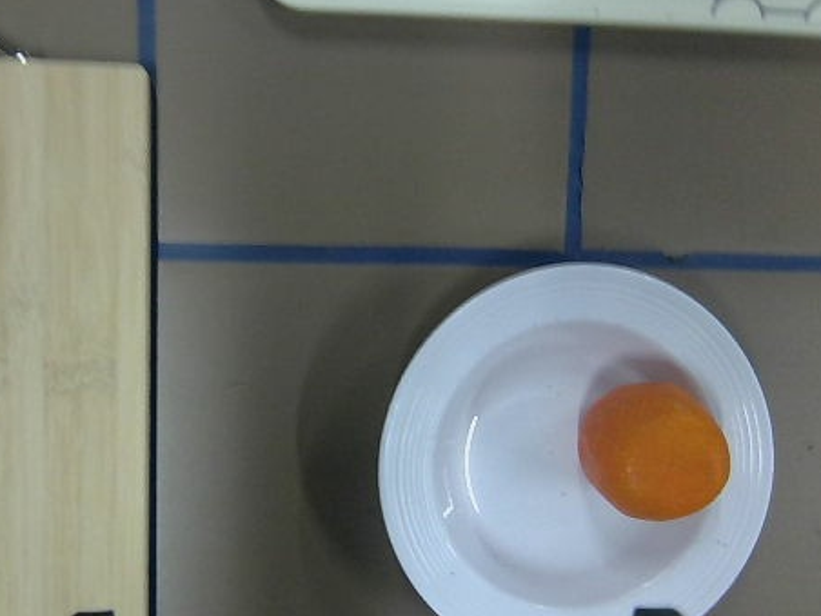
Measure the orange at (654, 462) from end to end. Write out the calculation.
Real span ≈ 7.1 cm
Edges: (654, 384), (654, 518)
Span in the image = 518 - 384 = 134 px
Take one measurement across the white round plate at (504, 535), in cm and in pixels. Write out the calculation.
Real span ≈ 22.1 cm
Edges: (400, 557), (750, 368)
Span in the image = sqrt((750 - 400)^2 + (557 - 368)^2) = 398 px
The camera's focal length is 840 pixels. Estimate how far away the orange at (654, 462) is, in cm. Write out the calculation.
Distance from the camera = focal length * real span / span in the image = 840 * 7.1 / 134 = 44.5 cm
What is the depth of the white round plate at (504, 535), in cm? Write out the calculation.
Distance from the camera = focal length * real span / span in the image = 840 * 22.1 / 398 = 46.6 cm
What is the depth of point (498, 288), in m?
0.45
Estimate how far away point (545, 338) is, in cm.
46.8
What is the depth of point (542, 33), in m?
0.47
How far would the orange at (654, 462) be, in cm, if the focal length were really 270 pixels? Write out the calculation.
Distance from the camera = focal length * real span / span in the image = 270 * 7.1 / 134 = 14.3 cm
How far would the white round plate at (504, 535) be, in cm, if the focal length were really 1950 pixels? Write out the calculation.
Distance from the camera = focal length * real span / span in the image = 1950 * 22.1 / 398 = 108.3 cm
